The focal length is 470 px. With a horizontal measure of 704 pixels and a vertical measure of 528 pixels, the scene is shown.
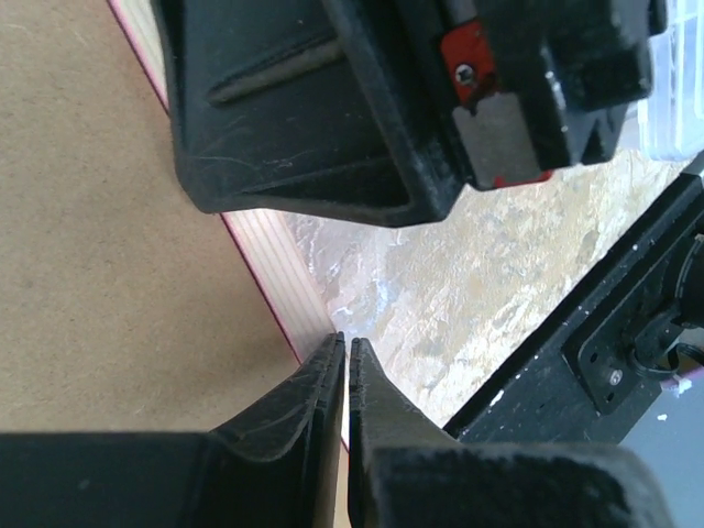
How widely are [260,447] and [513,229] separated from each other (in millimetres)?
162

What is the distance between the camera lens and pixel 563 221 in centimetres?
21.5

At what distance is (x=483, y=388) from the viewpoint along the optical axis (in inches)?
9.14

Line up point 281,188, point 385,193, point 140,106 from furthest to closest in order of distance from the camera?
point 140,106 → point 281,188 → point 385,193

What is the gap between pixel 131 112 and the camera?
0.115 m

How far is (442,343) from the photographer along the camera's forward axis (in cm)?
20.1

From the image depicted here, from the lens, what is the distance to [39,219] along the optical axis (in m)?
0.113

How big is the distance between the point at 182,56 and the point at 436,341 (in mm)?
148

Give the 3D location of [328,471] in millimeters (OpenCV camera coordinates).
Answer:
(-5, 45, 102)

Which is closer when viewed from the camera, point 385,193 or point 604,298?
point 385,193

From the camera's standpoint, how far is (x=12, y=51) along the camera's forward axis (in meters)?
0.102

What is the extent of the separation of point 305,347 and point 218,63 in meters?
0.098

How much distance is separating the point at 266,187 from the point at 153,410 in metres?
0.085

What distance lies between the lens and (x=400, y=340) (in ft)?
0.624

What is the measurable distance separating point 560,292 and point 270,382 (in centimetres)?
15.0

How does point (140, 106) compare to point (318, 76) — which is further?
point (140, 106)

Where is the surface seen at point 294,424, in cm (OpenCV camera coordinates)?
(-1.0, 2.7, 8.1)

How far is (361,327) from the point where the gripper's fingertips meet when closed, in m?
0.031

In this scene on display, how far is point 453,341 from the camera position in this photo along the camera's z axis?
204 mm

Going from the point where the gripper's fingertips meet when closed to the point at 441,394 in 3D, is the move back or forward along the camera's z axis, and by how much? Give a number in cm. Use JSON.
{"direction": "forward", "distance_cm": 6.2}

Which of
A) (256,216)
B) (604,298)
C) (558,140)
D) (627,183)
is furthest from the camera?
(604,298)

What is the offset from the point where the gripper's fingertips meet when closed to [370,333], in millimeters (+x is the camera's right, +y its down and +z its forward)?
(9, 1, 34)

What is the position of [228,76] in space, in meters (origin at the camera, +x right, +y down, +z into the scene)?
(-0.022, -0.033, 0.084)

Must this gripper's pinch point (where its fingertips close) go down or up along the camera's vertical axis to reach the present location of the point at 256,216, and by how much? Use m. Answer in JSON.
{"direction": "up", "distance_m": 0.039}

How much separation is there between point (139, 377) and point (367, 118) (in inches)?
4.21

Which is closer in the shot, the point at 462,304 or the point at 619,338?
the point at 462,304

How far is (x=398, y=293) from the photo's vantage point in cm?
18.3
